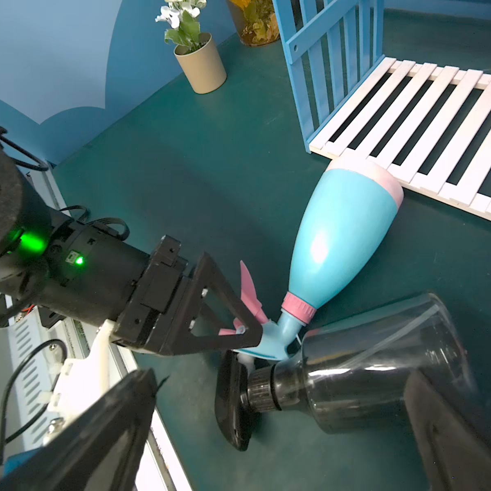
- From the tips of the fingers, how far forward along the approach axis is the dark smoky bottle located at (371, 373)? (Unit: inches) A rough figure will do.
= 2
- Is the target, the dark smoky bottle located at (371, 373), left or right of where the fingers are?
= right
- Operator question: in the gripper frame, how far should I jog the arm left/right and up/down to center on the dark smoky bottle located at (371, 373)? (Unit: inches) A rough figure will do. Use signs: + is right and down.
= 2, 3
